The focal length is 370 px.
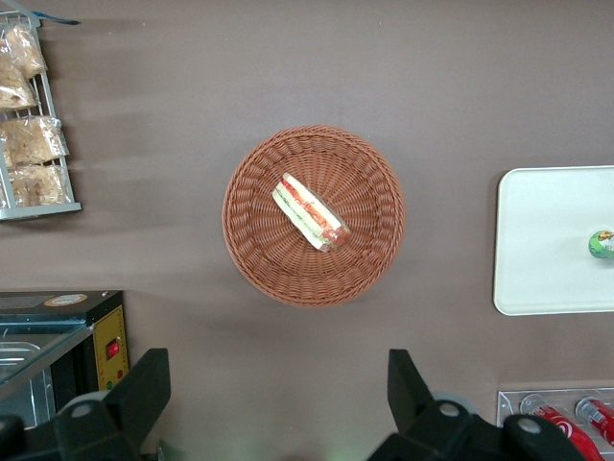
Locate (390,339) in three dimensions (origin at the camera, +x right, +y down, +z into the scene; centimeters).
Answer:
(14.6, 18.7, 66.7)

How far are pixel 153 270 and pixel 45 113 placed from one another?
0.292 meters

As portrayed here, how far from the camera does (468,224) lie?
631 millimetres

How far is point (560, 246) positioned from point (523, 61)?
0.313m

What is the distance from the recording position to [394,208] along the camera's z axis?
1.873ft

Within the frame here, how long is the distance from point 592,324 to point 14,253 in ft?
3.324

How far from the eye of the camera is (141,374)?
0.121 meters

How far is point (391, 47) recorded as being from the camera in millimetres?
584

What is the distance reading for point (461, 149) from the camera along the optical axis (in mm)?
610

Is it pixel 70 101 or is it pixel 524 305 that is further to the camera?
pixel 524 305

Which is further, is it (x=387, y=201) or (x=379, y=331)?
(x=379, y=331)

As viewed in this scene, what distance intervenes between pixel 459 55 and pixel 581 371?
60.0cm

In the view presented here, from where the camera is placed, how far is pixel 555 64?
590mm

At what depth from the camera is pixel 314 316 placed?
2.131 feet

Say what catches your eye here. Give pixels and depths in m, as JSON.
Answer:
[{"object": "tray", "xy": [542, 241], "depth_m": 0.634}]

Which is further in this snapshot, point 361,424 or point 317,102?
point 361,424

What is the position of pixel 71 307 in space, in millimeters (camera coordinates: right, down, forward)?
(-358, 108, 555)

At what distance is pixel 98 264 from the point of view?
2.072ft
